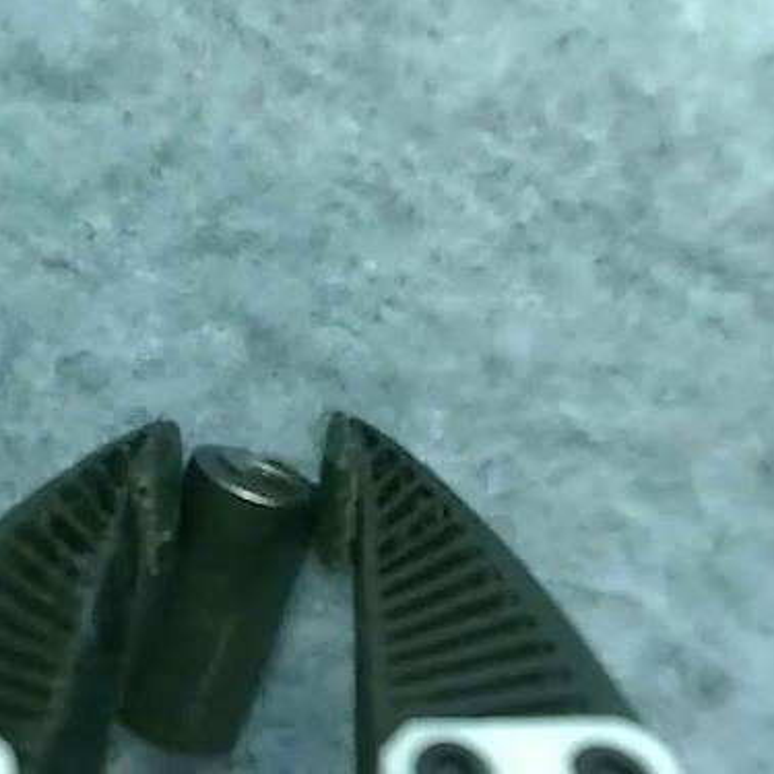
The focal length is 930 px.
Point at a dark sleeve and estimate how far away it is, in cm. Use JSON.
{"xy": [226, 611], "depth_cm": 11.3}
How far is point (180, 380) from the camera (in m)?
0.122
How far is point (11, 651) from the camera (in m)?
0.085
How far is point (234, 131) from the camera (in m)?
0.118
